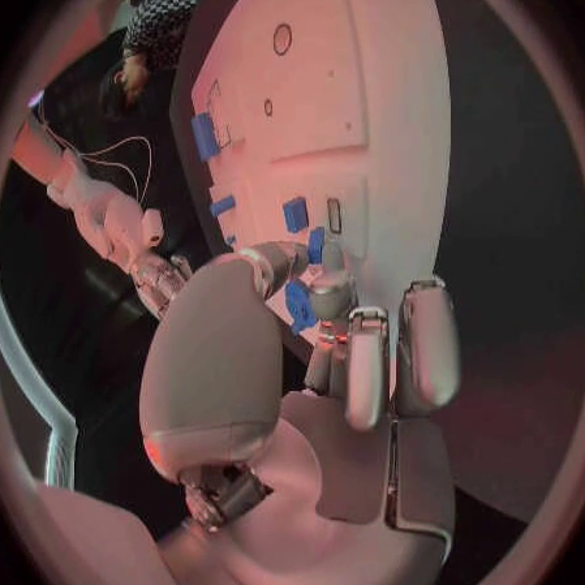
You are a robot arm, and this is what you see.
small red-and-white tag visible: NO
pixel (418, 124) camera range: 2.5 inches
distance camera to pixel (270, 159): 6.1 inches
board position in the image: (387, 124)
